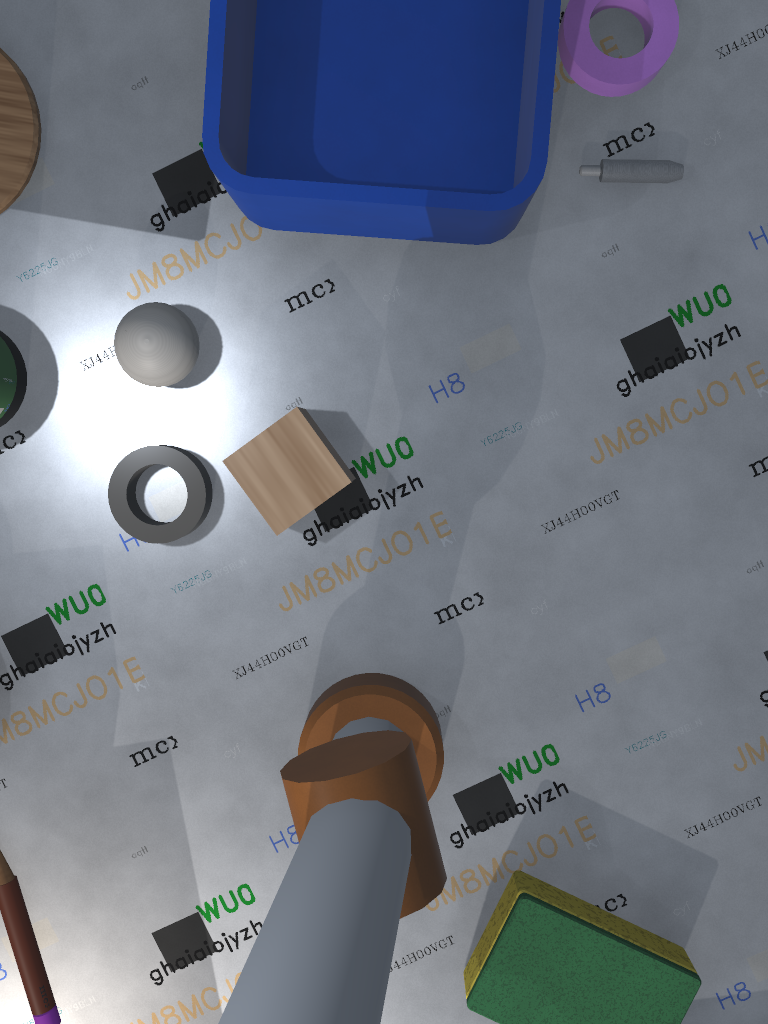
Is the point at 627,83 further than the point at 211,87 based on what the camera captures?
Yes

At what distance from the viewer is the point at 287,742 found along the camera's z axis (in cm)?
56.7

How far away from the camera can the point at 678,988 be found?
537mm

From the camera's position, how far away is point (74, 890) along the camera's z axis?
576 mm

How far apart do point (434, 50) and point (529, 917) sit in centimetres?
45.0

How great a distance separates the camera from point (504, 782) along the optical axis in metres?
0.566

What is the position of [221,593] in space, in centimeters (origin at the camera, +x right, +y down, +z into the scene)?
(-8.8, 4.4, 56.2)

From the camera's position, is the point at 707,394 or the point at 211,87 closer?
the point at 211,87

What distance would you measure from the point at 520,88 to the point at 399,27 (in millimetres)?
70

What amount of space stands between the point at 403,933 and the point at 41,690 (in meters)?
0.240

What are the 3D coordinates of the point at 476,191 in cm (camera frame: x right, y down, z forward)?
(4.8, -16.7, 54.0)

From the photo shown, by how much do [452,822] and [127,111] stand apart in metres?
0.418

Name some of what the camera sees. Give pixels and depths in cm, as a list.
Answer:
- cube (289, 469): 51.0 cm

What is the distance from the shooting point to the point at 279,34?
536mm

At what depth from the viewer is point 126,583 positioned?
0.562 m

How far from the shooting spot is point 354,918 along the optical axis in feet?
1.058

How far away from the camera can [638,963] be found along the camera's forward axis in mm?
536

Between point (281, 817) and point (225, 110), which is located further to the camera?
point (281, 817)
